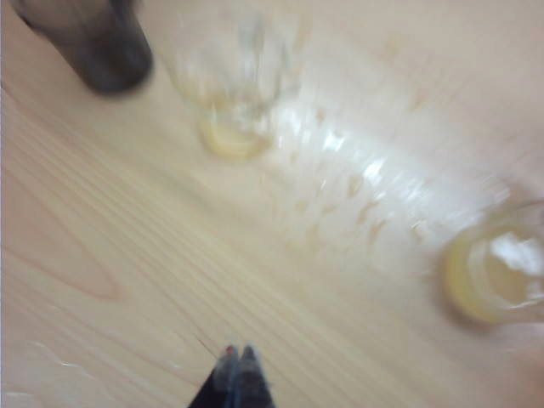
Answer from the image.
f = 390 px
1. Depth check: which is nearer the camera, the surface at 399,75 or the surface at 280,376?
the surface at 280,376
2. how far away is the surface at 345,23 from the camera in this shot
259 millimetres
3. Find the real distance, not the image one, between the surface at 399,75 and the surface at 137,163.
177 millimetres
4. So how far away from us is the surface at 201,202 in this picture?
235 millimetres
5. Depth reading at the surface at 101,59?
224 millimetres
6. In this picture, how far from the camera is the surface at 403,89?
251 millimetres
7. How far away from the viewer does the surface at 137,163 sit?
239 millimetres
